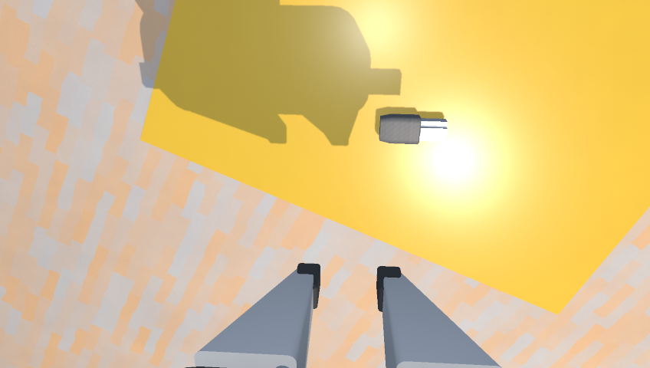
Distance of the plug near (411,129) from the lens? A rough figure will do.
Around 243 mm.

Distance of pixel (611,192) from the lens? A rough figure will do.
Around 259 mm.

Distance of pixel (482,102) from the lens? A rough figure will do.
Around 245 mm.

Distance of pixel (175,235) from the lens? A rough figure will do.
Around 299 mm.

